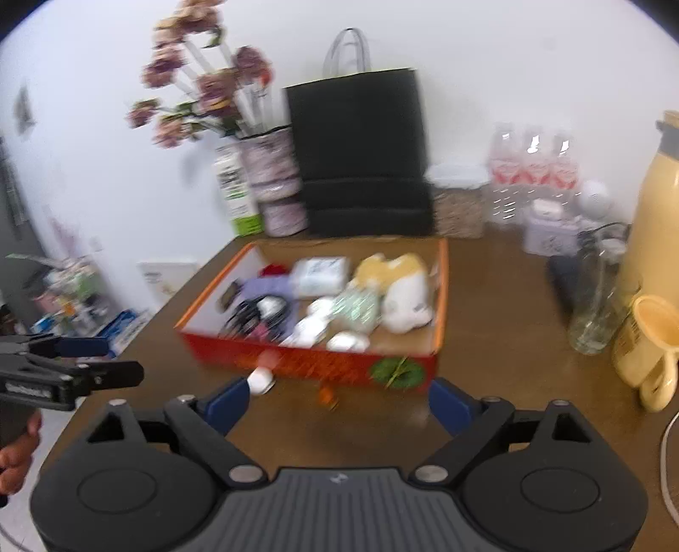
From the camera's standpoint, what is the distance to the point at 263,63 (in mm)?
409

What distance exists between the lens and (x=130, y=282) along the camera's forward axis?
4.529 feet

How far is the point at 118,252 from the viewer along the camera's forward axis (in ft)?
4.118

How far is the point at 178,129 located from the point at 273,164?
0.221m

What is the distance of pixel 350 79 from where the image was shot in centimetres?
44.2

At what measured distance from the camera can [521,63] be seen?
14.86 inches

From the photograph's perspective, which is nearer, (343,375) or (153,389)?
(343,375)

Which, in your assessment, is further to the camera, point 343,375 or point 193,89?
point 193,89

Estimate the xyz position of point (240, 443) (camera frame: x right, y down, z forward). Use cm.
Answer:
(-11.2, 15.2, 31.8)

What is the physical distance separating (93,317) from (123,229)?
79.0cm

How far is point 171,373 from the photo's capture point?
16.63 inches

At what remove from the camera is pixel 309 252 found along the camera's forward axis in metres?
0.521

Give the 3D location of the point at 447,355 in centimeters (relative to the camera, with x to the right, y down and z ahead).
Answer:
(13.0, 5.9, 36.7)

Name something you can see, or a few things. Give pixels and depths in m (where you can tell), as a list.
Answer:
- glass bottle (594, 302)
- orange-red box (306, 365): 0.345 m

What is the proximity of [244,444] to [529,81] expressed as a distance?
0.736 meters

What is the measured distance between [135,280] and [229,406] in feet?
5.230

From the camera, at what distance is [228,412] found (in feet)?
0.347

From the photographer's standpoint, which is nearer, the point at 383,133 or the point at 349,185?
the point at 383,133
